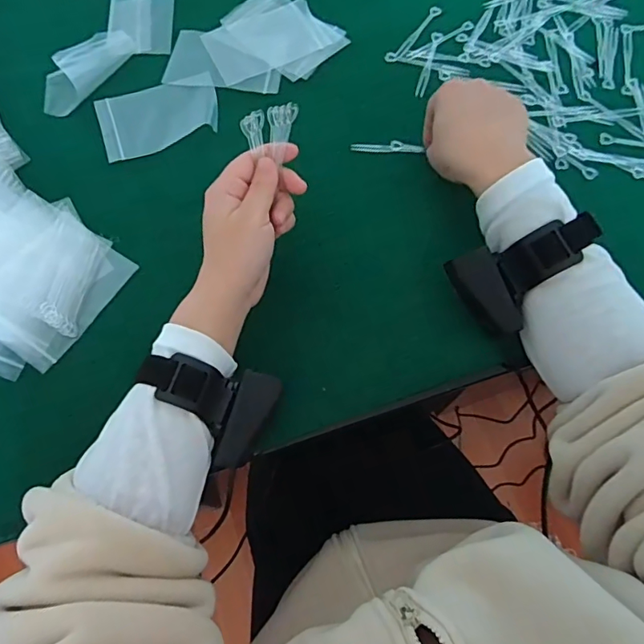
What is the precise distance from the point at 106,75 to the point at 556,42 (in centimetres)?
46.1

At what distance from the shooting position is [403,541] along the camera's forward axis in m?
0.416

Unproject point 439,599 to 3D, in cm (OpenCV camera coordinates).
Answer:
(6.0, 14.4, 25.2)

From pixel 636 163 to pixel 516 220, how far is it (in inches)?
7.22

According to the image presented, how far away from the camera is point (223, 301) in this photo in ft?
1.155

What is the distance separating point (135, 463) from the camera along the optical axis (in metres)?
0.304

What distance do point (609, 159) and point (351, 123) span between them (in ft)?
0.783

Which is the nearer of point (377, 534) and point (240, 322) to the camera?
point (240, 322)

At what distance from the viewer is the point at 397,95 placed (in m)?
0.492

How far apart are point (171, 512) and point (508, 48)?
53.7 cm

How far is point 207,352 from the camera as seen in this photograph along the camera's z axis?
344 millimetres

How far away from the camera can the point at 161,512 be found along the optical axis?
11.87 inches

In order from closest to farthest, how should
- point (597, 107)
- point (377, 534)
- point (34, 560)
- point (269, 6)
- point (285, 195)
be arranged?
point (34, 560)
point (285, 195)
point (377, 534)
point (597, 107)
point (269, 6)

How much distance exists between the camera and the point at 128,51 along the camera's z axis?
0.517 meters

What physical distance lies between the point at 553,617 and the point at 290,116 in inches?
13.54

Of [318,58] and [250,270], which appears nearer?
[250,270]

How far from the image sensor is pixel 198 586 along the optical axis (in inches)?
11.90

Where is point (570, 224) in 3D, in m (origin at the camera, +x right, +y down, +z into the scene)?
(0.178, -0.069, 0.366)

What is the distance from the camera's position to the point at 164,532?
300mm

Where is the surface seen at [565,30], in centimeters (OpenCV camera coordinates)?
(25.0, -30.1, 53.6)

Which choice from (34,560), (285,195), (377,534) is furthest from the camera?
(377,534)

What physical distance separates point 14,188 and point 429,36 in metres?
0.430

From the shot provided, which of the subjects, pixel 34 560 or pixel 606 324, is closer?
pixel 34 560
